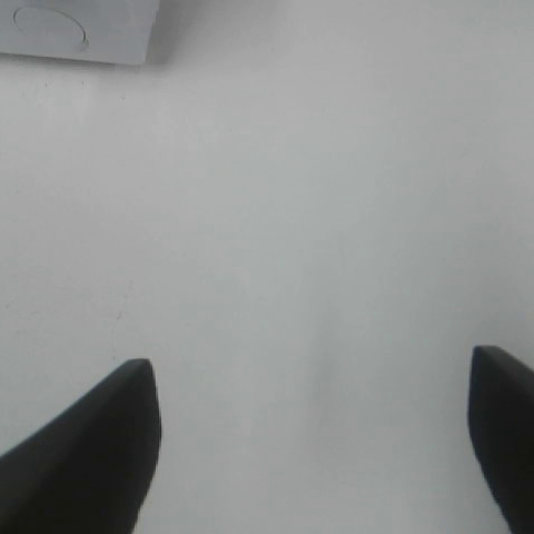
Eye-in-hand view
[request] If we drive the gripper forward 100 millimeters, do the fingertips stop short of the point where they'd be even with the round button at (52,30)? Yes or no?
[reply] yes
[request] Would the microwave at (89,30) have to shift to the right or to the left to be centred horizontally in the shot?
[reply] right
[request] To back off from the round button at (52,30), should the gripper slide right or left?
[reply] right
